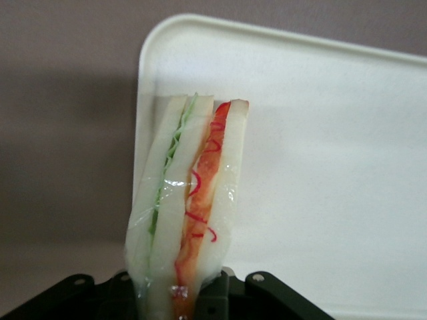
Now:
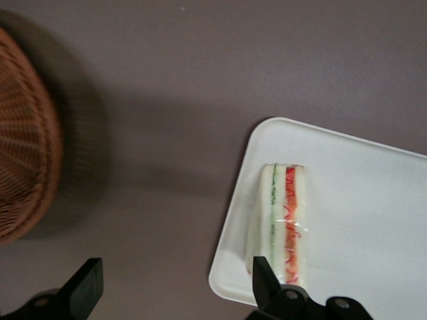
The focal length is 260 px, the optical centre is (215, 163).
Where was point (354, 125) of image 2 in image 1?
[316, 19]
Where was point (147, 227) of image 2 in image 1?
[15, 233]
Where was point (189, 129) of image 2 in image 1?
[34, 58]
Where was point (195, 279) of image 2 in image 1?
hidden
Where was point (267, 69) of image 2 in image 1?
out of view
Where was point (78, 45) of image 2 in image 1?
out of view
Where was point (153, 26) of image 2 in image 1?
out of view
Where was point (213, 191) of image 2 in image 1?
[106, 162]
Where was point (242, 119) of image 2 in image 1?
[124, 29]
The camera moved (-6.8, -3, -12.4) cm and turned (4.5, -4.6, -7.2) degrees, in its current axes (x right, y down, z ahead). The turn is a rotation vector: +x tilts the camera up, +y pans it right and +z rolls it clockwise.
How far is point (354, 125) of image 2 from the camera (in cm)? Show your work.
Same point in image 1: (316, 19)
Lens distortion: small
Without the rotation = (316, 19) rotated by (-4.5, 4.6, 7.2) degrees = (353, 55)
Parallax in y = 55 - 125 = -70 px
Pixels from centre = 55 - 163 = -108 px
Depth = (focal length × move down - pixels from centre × move ahead) / parallax = (260 × (-3) - (-108) × (-12.4)) / (-70) = (-780 - 1339.2) / (-70) = -2119.2 / (-70) = 30.3 cm
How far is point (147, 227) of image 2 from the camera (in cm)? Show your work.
Same point in image 1: (15, 233)
Lens distortion: small
Without the rotation = (15, 233) rotated by (-4.5, 4.6, 7.2) degrees = (35, 227)
Parallax in x = 35 - 147 = -112 px
Pixels from centre = 35 - 215 = -180 px
Depth = (focal length × move right - pixels from centre × move ahead) / parallax = (260 × (-6.8) - (-180) × (-12.4)) / (-112) = (-1768 - 2232) / (-112) = -4000 / (-112) = 35.7 cm
